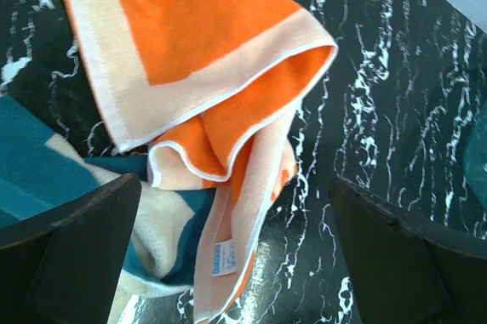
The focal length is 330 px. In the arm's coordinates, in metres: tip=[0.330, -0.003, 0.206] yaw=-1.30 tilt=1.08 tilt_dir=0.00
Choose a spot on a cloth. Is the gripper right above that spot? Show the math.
Cloth: at (25, 172)
Going straight down, the gripper lands at: (156, 184)
Offset right in the picture ≈ -0.098 m
Offset up in the picture ≈ 0.007 m
Picture right, in the arm's axes = (cos(yaw), sin(yaw)) = (cos(-1.30), sin(-1.30)) = (0.267, -0.964)
Picture up, in the arm's axes = (-sin(yaw), cos(yaw)) = (0.964, 0.267)
Move = offset right · picture right + offset up · picture up = -0.098 · (0.267, -0.964) + 0.007 · (0.964, 0.267) = (-0.019, 0.096) m
Target = tip + move = (0.330, -0.003) + (-0.019, 0.096) = (0.311, 0.093) m
Length of the move = √((-0.019)² + 0.096²) = 0.098 m
Lined up (within 0.02 m)? 0.098 ≥ 0.02, so no
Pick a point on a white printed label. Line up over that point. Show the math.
White printed label: at (223, 257)
Going straight down, the gripper lands at: (156, 184)
Offset right in the picture ≈ 0.061 m
Offset up in the picture ≈ -0.065 m
Picture right, in the arm's axes = (cos(yaw), sin(yaw)) = (cos(-1.30), sin(-1.30)) = (0.267, -0.964)
Picture up, in the arm's axes = (-sin(yaw), cos(yaw)) = (0.964, 0.267)
Move = offset right · picture right + offset up · picture up = 0.061 · (0.267, -0.964) + (-0.065) · (0.964, 0.267) = (-0.046, -0.076) m
Target = tip + move = (0.330, -0.003) + (-0.046, -0.076) = (0.284, -0.079) m
Length of the move = √((-0.046)² + (-0.076)²) = 0.089 m
Lined up to begin with (within 0.02 m)? 0.089 ≥ 0.02, so no
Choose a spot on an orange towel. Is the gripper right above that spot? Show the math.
Orange towel: at (202, 57)
Going straight down, the gripper lands at: (156, 184)
Offset right in the picture ≈ 0.039 m
Offset up in the picture ≈ 0.122 m
Picture right, in the arm's axes = (cos(yaw), sin(yaw)) = (cos(-1.30), sin(-1.30)) = (0.267, -0.964)
Picture up, in the arm's axes = (-sin(yaw), cos(yaw)) = (0.964, 0.267)
Move = offset right · picture right + offset up · picture up = 0.039 · (0.267, -0.964) + 0.122 · (0.964, 0.267) = (0.128, -0.005) m
Target = tip + move = (0.330, -0.003) + (0.128, -0.005) = (0.458, -0.008) m
Length of the move = √(0.128² + (-0.005)²) = 0.128 m
Lined up (within 0.02 m)? 0.128 ≥ 0.02, so no
